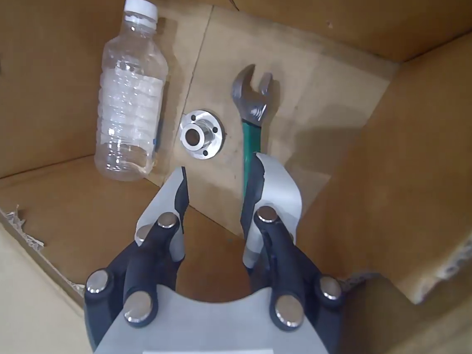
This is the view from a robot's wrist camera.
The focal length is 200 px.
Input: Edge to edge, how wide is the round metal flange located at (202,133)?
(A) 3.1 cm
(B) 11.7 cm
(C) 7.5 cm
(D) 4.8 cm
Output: (D) 4.8 cm
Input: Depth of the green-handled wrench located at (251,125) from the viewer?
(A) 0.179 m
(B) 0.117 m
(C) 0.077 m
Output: (A) 0.179 m
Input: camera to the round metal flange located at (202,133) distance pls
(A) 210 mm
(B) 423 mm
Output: (A) 210 mm
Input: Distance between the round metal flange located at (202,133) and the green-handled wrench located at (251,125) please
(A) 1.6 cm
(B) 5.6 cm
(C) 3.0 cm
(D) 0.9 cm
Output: (B) 5.6 cm
